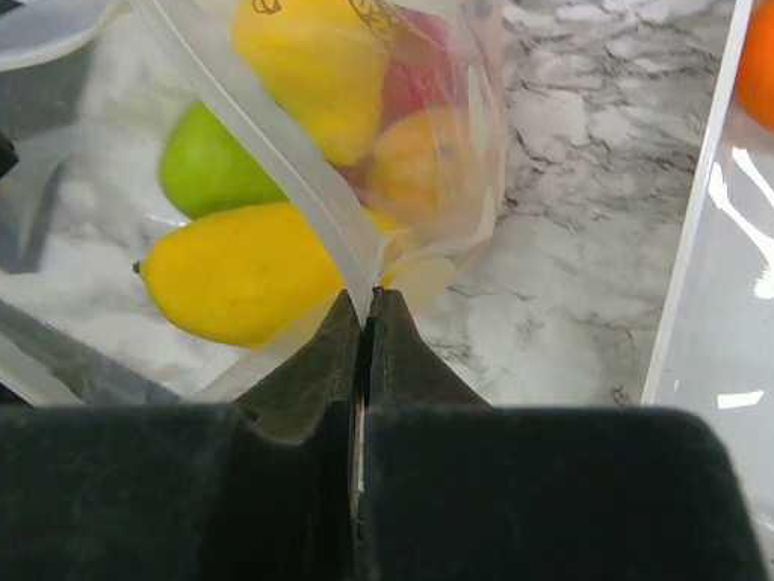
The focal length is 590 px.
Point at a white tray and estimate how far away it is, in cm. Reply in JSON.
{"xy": [767, 347], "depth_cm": 29.5}
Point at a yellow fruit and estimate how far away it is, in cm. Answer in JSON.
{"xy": [233, 276], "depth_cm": 22.0}
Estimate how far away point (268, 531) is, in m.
0.048
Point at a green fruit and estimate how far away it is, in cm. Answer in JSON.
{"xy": [209, 176], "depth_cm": 24.6}
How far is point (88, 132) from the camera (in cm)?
44.1
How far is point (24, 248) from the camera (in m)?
0.469
